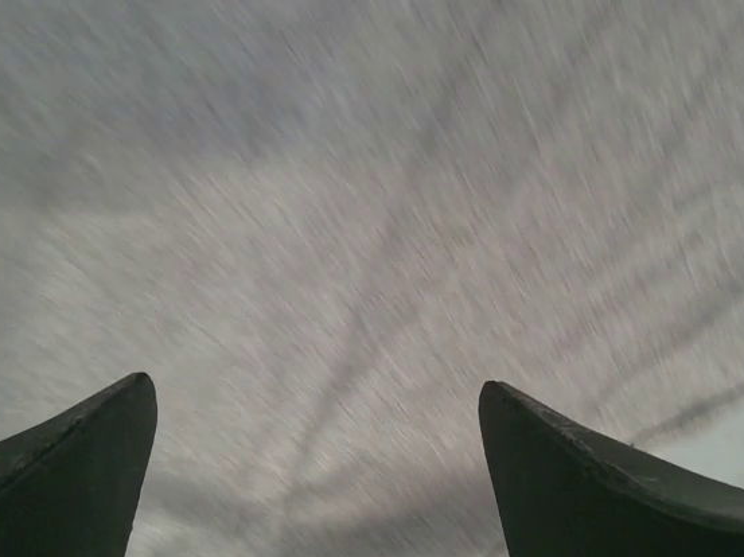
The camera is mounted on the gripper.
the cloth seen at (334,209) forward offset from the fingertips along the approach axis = 3.0 inches
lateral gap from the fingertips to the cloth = 0.3 inches right
